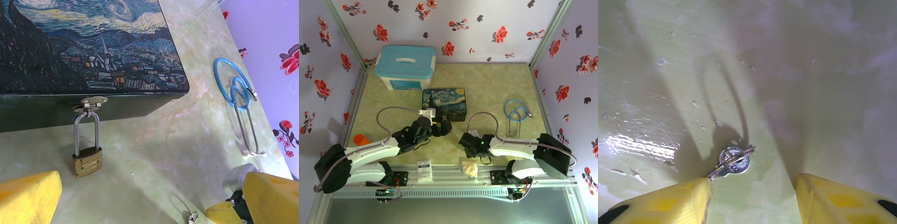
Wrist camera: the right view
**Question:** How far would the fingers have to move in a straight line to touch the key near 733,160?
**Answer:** 0.6 inches

